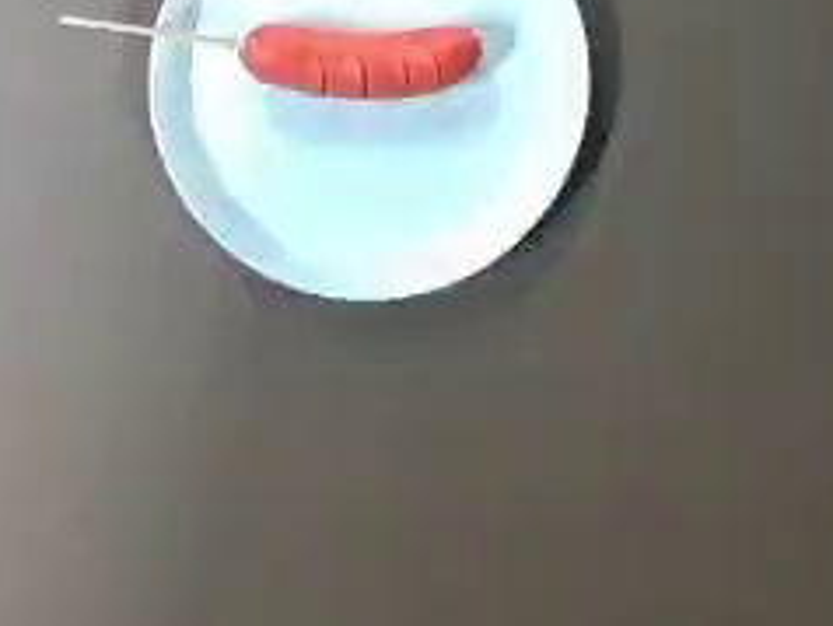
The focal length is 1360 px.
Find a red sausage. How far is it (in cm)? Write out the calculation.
Location: (299, 57)
Edge pixels: (239, 58), (477, 62)
Apparent size = √((477 - 239)² + (62 - 58)²) = 238 px
True size ≈ 9.8 cm
Distance = focal length × true size / apparent size = 1360 × 9.8 / 238 = 56.0 cm
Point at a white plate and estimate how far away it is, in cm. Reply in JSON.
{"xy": [344, 197], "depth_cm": 59.1}
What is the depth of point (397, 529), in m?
0.62
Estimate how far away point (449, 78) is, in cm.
55.8
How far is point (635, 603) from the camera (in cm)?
62.0
